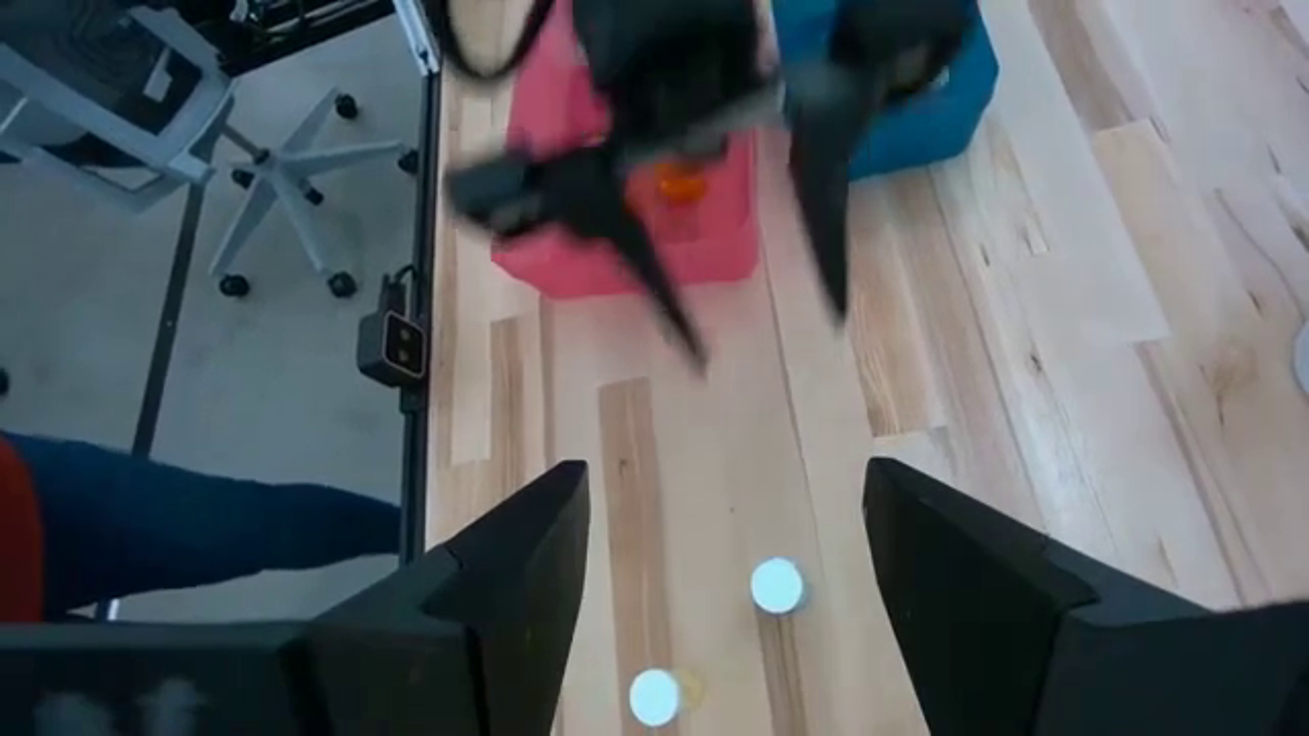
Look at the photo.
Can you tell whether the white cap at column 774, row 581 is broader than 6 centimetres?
Nope
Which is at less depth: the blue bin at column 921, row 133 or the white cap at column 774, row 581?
white cap
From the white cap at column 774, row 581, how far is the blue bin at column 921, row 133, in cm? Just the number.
30.0
